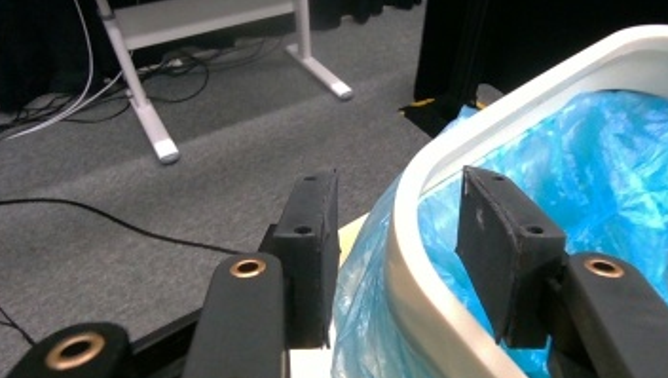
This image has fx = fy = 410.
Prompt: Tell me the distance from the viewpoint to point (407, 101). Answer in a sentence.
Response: It's 1.76 metres away.

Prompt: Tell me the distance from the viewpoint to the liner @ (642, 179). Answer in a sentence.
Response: It's 0.16 metres away.

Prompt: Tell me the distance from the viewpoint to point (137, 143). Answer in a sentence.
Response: It's 1.56 metres away.

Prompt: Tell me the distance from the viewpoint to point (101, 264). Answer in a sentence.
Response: It's 1.20 metres away.

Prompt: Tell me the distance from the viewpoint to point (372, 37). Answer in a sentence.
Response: It's 2.16 metres away.

